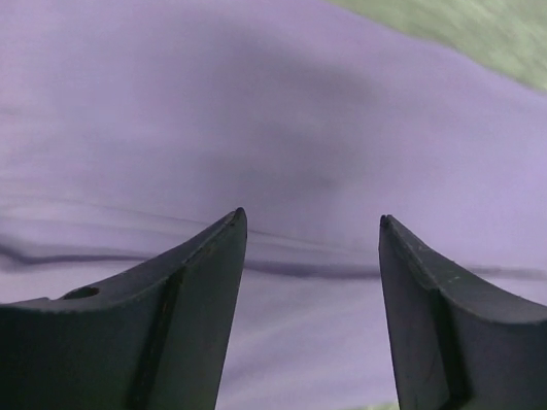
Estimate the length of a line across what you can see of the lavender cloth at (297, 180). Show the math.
True size ≈ 19.0 cm
Endpoints: (228, 351), (363, 20)
Apparent size = √((363 - 228)² + (351 - 20)²) = 357 px
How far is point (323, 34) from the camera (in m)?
0.188
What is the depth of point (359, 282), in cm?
24.7
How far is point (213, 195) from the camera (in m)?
0.192
